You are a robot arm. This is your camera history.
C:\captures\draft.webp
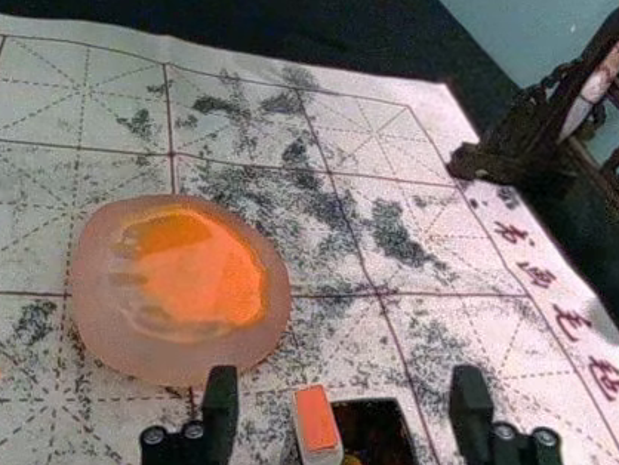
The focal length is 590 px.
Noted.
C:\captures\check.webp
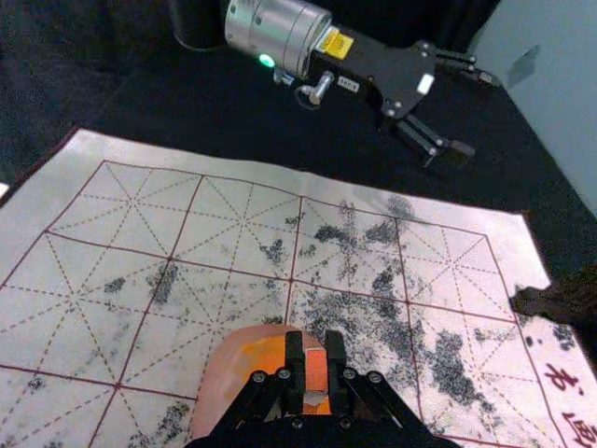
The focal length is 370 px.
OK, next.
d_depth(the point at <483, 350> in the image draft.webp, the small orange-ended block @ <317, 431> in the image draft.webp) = 14 centimetres.
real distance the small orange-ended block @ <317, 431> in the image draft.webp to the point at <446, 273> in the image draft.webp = 19 centimetres.
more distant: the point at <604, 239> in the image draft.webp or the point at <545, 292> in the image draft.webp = The point at <604, 239> in the image draft.webp.
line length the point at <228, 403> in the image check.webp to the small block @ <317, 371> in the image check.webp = 9 centimetres.
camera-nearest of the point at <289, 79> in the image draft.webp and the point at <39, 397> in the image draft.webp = The point at <39, 397> in the image draft.webp.
